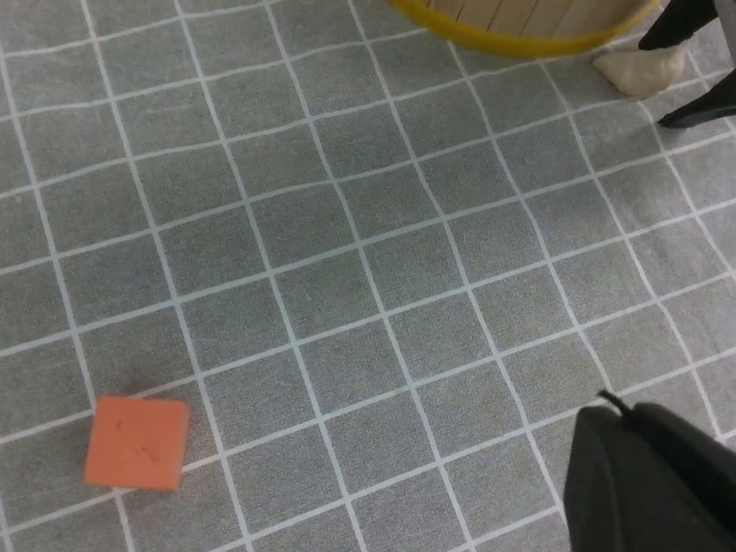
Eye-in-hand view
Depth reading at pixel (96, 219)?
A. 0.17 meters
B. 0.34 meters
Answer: B. 0.34 meters
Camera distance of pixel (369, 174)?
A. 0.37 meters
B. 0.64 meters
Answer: A. 0.37 meters
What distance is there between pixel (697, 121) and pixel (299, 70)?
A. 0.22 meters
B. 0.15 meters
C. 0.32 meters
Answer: A. 0.22 meters
